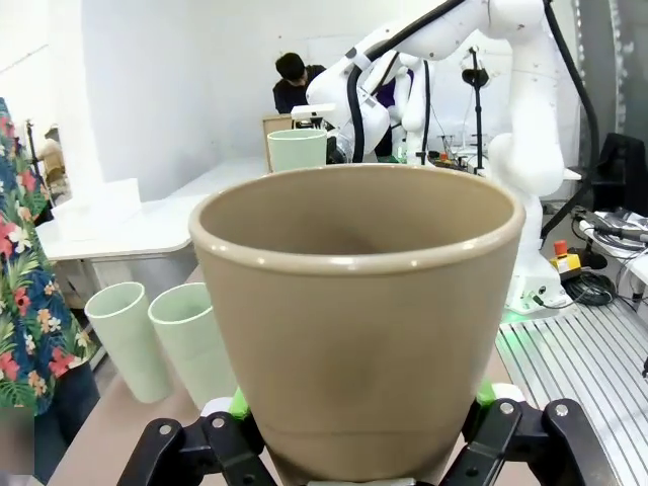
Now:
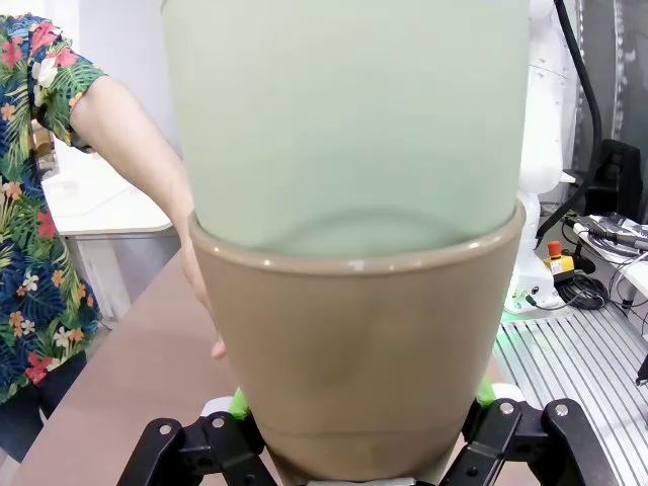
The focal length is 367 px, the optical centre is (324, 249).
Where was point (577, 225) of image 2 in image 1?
[583, 222]
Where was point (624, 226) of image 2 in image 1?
[629, 220]
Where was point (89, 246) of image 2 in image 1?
[105, 267]
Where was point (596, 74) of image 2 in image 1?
[597, 68]
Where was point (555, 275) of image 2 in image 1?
[561, 274]
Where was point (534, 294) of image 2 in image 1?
[541, 293]
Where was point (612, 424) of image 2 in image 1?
[621, 417]
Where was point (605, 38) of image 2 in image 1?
[603, 32]
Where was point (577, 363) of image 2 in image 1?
[586, 360]
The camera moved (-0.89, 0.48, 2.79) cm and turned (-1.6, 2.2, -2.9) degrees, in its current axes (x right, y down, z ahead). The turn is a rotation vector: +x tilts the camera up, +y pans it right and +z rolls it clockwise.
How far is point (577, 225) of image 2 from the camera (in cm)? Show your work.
Same point in image 1: (583, 222)
Lens distortion: too large to triangulate
Depth by eye ≈ 99.2 cm
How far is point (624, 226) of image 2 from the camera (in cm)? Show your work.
Same point in image 1: (629, 220)
Lens distortion: too large to triangulate
Depth by eye ≈ 91.0 cm
